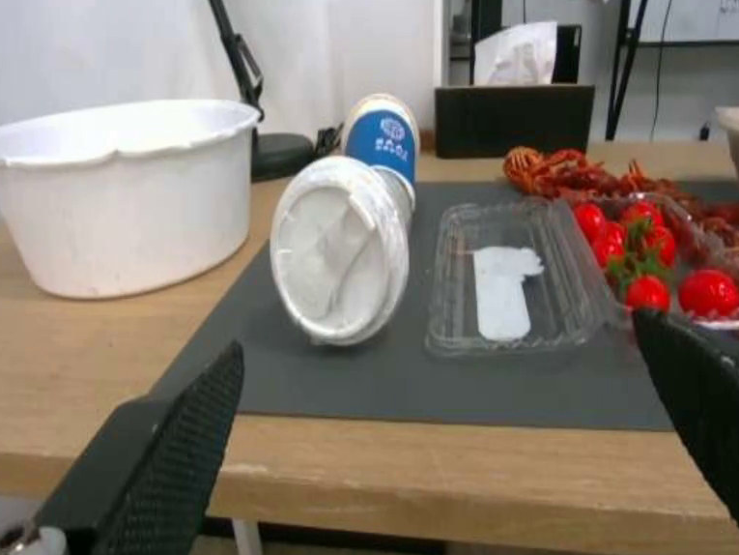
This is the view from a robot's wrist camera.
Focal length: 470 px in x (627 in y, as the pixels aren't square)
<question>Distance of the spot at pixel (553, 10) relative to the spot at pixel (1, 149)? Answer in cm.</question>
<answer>264.5 cm</answer>
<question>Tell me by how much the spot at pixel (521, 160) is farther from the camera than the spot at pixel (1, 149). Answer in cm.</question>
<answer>15.1 cm</answer>
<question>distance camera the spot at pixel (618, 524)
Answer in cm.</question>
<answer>19.4 cm</answer>
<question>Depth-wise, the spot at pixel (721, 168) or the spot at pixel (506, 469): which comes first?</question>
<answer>The spot at pixel (506, 469)</answer>
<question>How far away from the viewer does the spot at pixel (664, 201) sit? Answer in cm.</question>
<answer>40.6 cm</answer>
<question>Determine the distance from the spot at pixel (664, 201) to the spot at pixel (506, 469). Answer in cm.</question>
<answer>29.9 cm</answer>
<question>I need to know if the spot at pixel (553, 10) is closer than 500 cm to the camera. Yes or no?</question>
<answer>Yes</answer>
